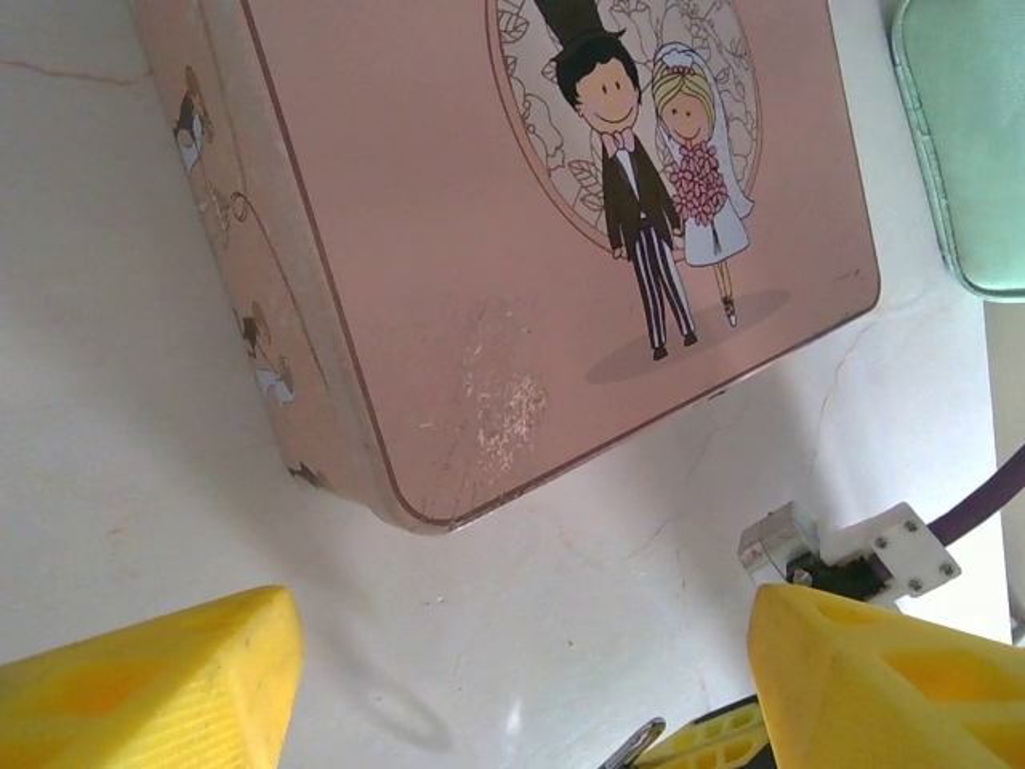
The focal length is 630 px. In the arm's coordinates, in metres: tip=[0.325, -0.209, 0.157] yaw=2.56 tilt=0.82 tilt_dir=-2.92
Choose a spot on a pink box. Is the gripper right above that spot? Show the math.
Pink box: at (482, 241)
Spot straight below the gripper: (276, 520)
Gap right in the image ≈ 0.025 m
Gap up in the image ≈ 0.075 m
Image right, in the arm's axes = (cos(yaw), sin(yaw)) = (cos(2.56), sin(2.56)) = (-0.836, 0.549)
Image up, in the arm's axes = (-sin(yaw), cos(yaw)) = (-0.549, -0.836)
Move = gap right * image right + gap up * image up = 0.025 * (-0.836, 0.549) + 0.075 * (-0.549, -0.836) = (-0.062, -0.049) m
Target = tip + move = (0.325, -0.209) + (-0.062, -0.049) = (0.263, -0.258) m
Length of the move = sqrt((-0.062)^2 + (-0.049)^2) = 0.079 m
Lined up (within 0.02 m)? 0.079 >= 0.02, so no
